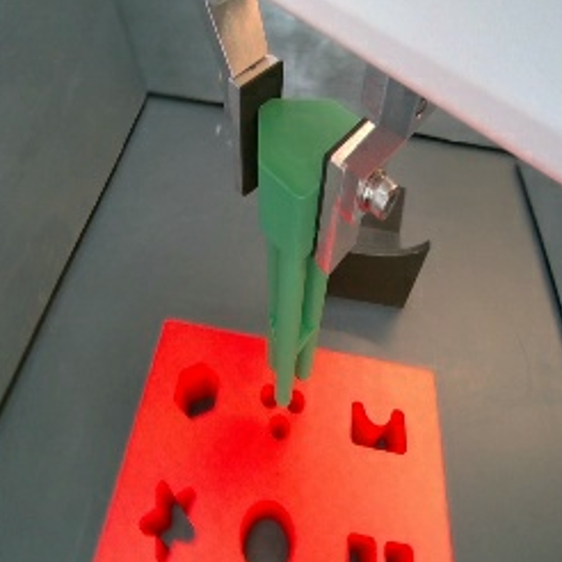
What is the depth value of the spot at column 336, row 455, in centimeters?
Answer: Roughly 26.0 cm from the viewpoint.
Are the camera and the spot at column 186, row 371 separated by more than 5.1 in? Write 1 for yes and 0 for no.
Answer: 1
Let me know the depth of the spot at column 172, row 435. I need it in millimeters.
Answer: Somewhere near 259 mm.
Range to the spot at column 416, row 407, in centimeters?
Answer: Close to 28.1 cm.
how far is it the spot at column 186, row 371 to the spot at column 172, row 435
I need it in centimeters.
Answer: Best guess: 4.0 cm.
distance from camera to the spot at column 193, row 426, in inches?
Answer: 10.4 in, roughly.
